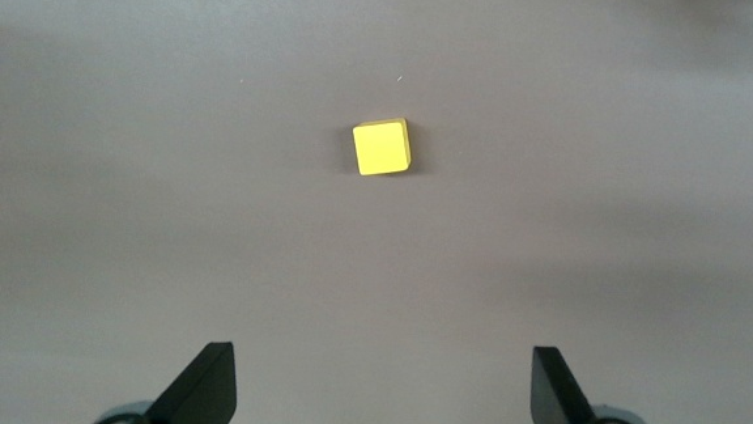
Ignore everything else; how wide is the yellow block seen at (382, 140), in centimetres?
5.4 centimetres, roughly.

